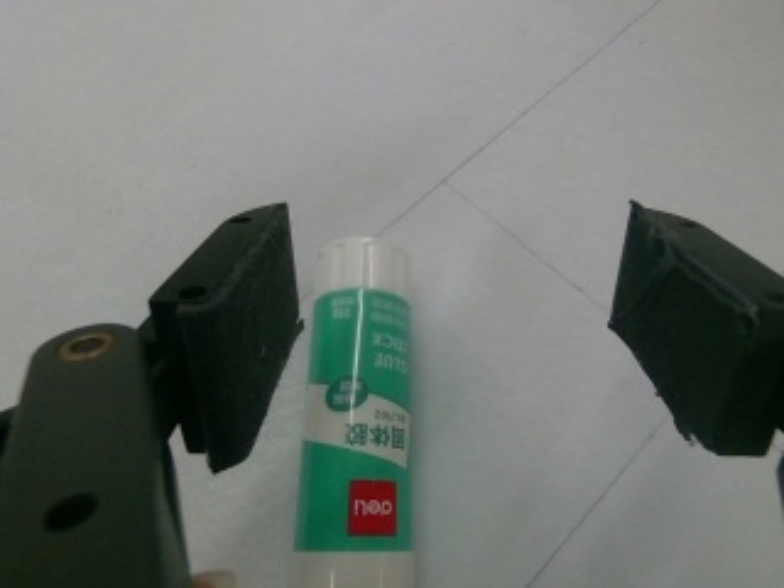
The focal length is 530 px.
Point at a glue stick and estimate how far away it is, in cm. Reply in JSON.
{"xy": [354, 552], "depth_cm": 10.2}
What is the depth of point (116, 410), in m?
0.062
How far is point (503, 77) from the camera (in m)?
0.186
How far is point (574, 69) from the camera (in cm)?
18.7
